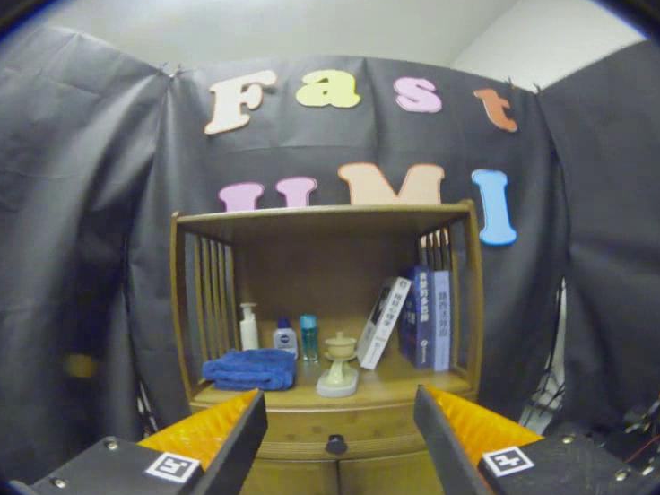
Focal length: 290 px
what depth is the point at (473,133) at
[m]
Maybe 1.018 m.
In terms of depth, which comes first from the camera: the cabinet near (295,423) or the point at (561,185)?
It's the cabinet near (295,423).
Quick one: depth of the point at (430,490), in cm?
Around 39.0 cm.
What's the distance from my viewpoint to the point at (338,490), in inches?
Looks like 15.4 in.
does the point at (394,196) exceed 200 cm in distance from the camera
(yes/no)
No.
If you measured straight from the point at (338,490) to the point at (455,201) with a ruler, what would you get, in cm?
Close to 102.0 cm.
